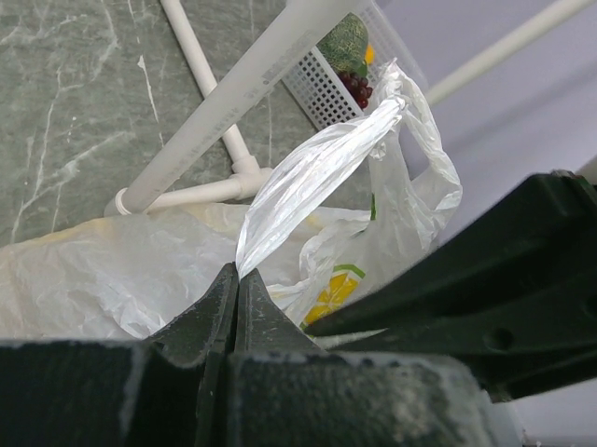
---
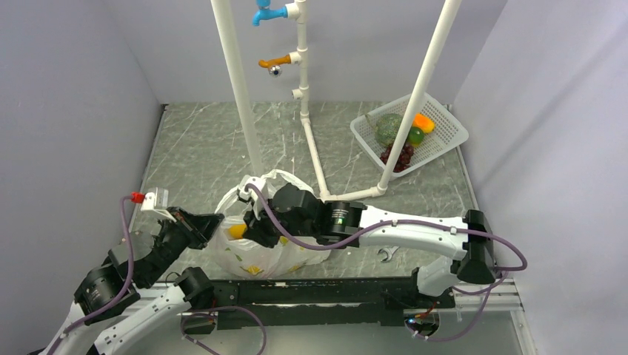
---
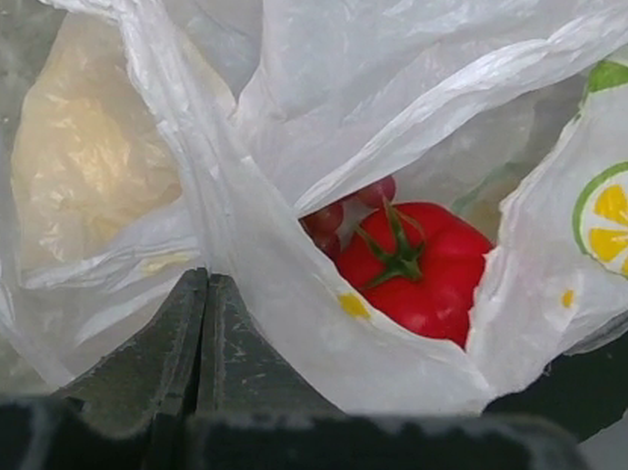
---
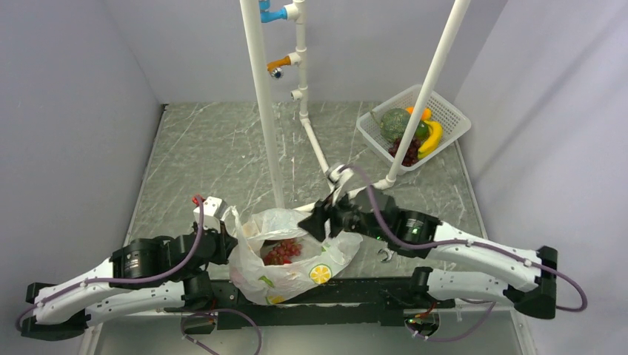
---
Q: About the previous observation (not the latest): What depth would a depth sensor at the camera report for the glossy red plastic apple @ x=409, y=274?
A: 28.0 centimeters
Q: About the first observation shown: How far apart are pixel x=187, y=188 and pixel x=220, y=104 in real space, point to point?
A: 24.6 centimeters
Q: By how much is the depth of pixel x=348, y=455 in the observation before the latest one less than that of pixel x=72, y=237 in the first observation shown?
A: 32.3 centimeters
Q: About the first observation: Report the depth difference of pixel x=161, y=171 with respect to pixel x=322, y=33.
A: 9.7 centimeters
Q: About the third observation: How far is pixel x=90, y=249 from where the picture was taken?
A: 21.1 centimeters
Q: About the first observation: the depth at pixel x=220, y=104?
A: 25.5 centimeters
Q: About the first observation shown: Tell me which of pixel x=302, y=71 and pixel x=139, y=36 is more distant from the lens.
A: pixel x=302, y=71
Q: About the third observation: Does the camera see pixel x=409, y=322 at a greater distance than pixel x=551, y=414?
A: no
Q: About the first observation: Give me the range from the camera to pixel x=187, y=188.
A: 48.2 centimeters
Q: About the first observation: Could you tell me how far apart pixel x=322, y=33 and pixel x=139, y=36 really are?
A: 40.4 centimeters
